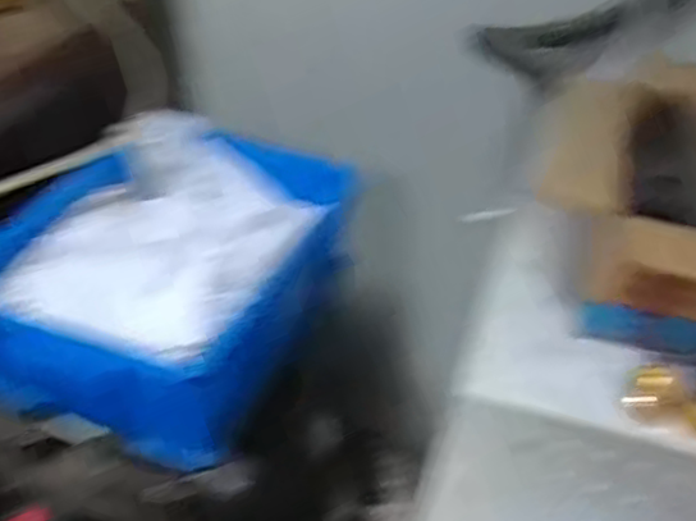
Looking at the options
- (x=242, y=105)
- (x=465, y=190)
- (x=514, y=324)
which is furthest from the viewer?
(x=242, y=105)

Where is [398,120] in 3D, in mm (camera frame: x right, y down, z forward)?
(71, -194, 1141)

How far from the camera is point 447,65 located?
106.6 centimetres

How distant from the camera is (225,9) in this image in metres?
1.236

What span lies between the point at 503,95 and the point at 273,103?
0.385m

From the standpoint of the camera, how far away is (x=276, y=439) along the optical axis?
1178 mm

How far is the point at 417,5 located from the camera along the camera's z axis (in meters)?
1.078

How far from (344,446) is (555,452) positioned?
736 millimetres

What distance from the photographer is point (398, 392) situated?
1.198 m

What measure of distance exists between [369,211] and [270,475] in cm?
40.6

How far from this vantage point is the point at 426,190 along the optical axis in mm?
1140

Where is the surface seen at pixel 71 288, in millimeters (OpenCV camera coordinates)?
(-271, 28, 826)

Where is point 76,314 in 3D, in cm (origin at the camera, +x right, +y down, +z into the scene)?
(-27.0, 5.4, 83.4)

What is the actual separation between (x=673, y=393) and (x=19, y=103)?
651 millimetres

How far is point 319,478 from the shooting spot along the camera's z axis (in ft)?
3.882

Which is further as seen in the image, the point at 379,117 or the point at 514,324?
the point at 379,117

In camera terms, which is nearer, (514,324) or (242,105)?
(514,324)

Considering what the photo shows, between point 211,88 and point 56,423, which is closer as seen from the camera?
point 56,423

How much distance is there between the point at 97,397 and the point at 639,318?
466 millimetres

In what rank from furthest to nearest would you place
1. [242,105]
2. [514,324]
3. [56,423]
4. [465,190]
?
1. [242,105]
2. [465,190]
3. [56,423]
4. [514,324]

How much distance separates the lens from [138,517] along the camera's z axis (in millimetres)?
816

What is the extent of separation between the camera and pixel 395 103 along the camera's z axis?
3.724ft

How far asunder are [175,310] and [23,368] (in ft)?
0.530
